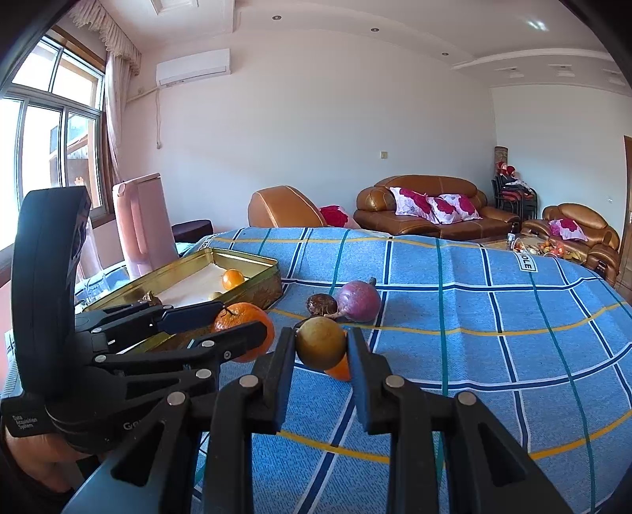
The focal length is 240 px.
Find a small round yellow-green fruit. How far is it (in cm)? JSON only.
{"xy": [321, 344], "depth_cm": 11.1}
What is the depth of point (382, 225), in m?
2.193
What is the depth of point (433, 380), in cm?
18.7
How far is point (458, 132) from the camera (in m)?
2.733
